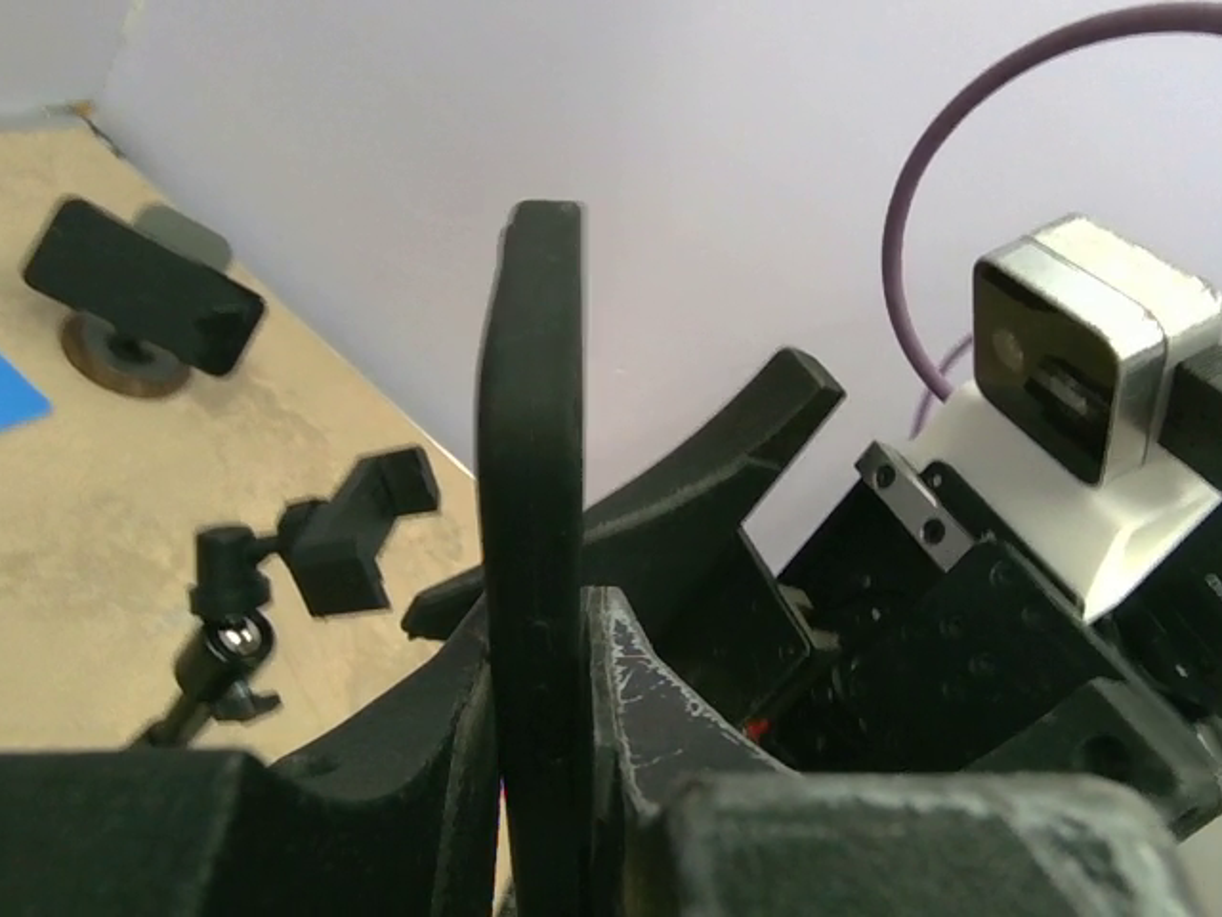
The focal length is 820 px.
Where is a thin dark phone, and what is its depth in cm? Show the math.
Location: (172, 304)
Opposite edges: (121, 333), (166, 249)
Size in the image = sqrt((166 - 121)^2 + (333 - 249)^2) = 95 px
Actual size ≈ 6.7 cm
Distance from the camera = focal length * actual size / size in the image = 820 * 6.7 / 95 = 57.8 cm
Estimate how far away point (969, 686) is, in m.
0.168
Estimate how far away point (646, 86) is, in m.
0.697
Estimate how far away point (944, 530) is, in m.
0.188
